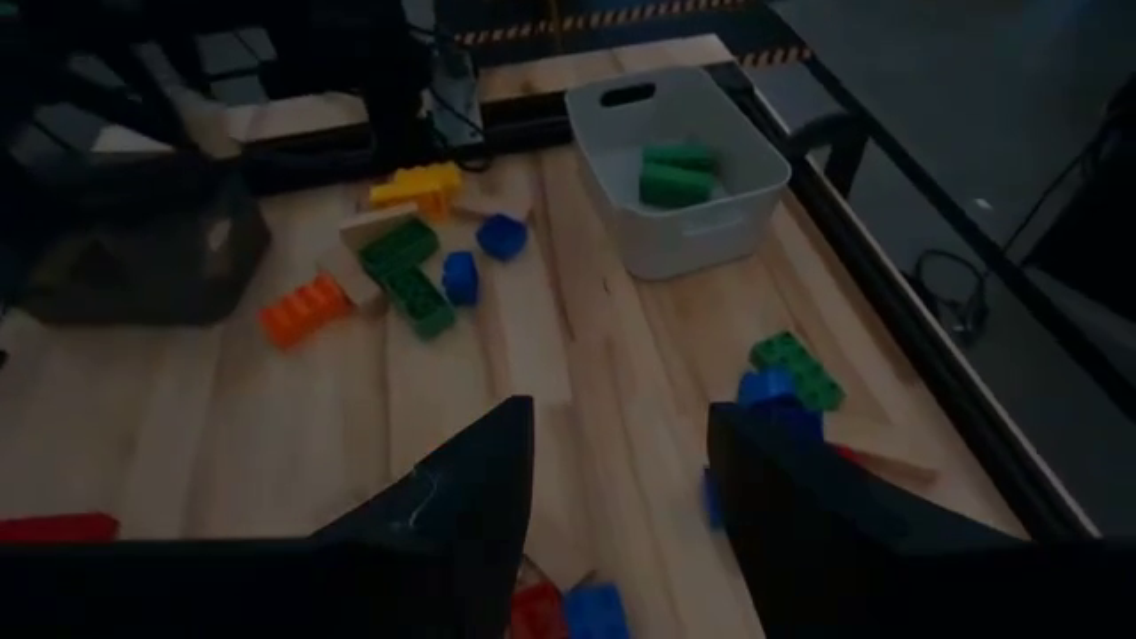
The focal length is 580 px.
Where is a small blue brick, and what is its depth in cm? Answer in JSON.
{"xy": [764, 387], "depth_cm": 38.7}
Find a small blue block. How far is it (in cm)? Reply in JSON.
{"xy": [503, 233], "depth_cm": 50.5}
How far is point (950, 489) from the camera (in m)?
0.371
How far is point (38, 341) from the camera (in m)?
0.481
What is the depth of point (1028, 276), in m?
1.570
